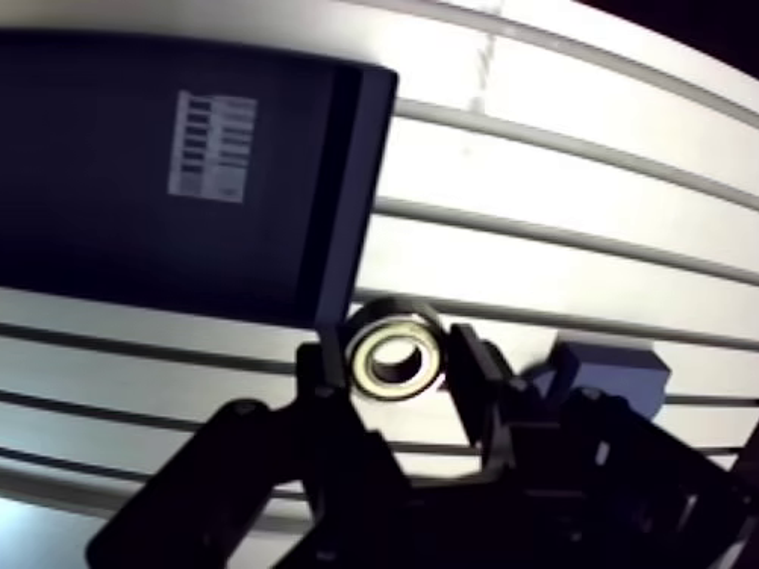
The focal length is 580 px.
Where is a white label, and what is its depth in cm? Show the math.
Location: (214, 124)
Edge pixels: (173, 142), (250, 151)
Size in pixels = √((250 - 173)² + (151 - 142)²) = 78 px
Actual size ≈ 3.6 cm
Depth = focal length · actual size / size in pixels = 580 · 3.6 / 78 = 26.8 cm
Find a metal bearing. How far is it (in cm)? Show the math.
Location: (394, 318)
Edge pixels: (393, 297), (393, 400)
Size in pixels = 400 - 297 = 103 px
Actual size ≈ 3.2 cm
Depth = focal length · actual size / size in pixels = 580 · 3.2 / 103 = 18.0 cm
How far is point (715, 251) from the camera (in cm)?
29.4
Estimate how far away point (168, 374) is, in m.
0.322
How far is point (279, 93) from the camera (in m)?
0.251
